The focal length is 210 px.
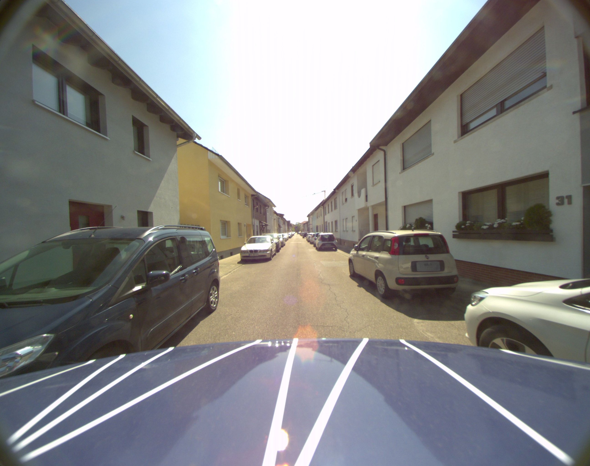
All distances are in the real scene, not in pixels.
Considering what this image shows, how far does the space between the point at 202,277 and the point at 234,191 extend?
500 inches

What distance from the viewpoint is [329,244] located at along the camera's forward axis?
1696 centimetres

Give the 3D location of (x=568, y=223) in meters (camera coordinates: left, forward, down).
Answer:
(-4.83, 3.68, -0.22)

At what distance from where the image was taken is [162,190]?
7.46 meters

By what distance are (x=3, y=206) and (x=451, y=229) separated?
10.2 meters

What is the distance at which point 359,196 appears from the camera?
16462 millimetres

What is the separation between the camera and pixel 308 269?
892 cm

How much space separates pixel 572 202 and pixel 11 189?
9656 millimetres

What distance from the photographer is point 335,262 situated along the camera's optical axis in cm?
1105

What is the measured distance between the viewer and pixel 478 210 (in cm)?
610

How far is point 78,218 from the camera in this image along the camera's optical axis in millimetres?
4790

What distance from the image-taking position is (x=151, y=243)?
9.54ft

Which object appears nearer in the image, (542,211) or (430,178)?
(542,211)

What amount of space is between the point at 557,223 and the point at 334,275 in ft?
18.1

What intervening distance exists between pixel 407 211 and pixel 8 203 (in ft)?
37.6

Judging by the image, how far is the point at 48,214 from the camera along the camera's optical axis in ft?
13.2

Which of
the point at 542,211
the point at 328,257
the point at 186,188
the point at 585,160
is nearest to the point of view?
the point at 585,160

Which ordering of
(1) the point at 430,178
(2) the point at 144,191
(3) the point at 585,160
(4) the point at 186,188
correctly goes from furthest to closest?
(4) the point at 186,188, (1) the point at 430,178, (2) the point at 144,191, (3) the point at 585,160

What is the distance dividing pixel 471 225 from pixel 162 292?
312 inches

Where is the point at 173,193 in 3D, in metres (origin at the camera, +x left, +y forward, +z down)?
(4.82, 8.14, -1.64)

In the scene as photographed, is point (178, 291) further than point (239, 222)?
No

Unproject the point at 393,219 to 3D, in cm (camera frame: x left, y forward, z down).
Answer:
(-484, 1029, -77)

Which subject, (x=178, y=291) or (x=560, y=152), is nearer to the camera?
(x=178, y=291)
